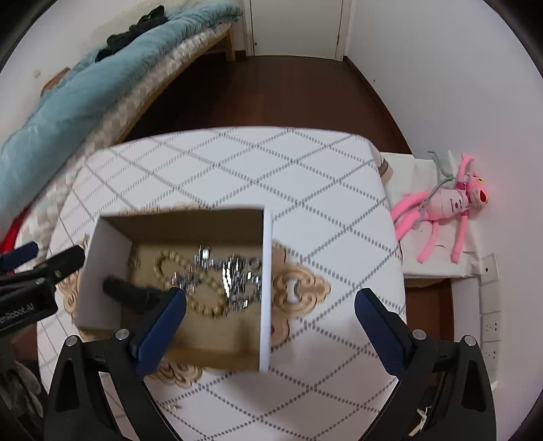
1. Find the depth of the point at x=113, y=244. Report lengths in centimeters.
About 18.3 cm from the camera.
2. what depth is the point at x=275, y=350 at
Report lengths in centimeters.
Somewhere near 17.4 cm.
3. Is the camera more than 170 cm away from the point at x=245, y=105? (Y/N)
N
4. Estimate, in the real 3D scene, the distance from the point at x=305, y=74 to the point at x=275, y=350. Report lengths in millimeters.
approx 1717 mm
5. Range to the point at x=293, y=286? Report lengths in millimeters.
That's 201 mm.
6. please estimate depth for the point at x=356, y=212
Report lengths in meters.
0.234 m, roughly.
